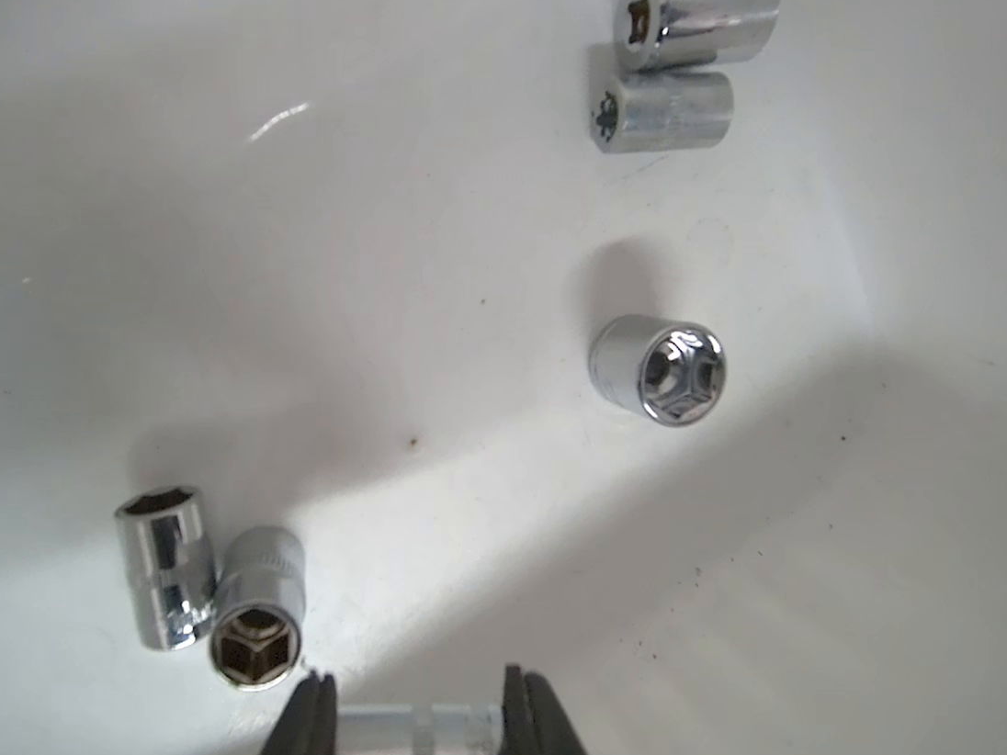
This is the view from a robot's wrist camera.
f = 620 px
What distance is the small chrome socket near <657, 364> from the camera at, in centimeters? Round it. roughly 12 cm
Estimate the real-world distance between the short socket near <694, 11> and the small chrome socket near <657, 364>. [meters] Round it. roughly 0.06 m
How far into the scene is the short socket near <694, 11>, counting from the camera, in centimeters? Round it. roughly 11 cm
